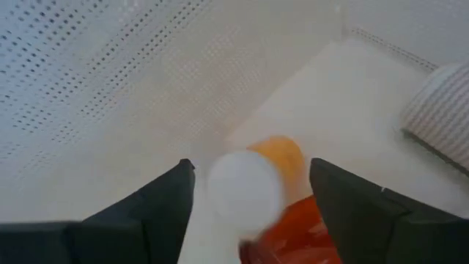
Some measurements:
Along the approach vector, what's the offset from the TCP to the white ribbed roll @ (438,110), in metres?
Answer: 0.030 m.
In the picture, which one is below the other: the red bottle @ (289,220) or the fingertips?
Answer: The red bottle @ (289,220).
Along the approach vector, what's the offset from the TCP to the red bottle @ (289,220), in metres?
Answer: 0.034 m.
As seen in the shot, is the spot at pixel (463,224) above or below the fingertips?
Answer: Below.
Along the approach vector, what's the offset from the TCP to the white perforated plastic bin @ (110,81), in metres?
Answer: 0.052 m.
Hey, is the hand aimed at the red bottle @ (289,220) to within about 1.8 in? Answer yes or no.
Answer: No.
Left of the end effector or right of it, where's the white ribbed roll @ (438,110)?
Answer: Right.
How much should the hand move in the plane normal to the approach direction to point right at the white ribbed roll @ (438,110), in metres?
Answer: Right by 0.102 m, then up by 0.022 m.
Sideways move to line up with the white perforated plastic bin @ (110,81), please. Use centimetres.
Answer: Left by 8.8 cm.
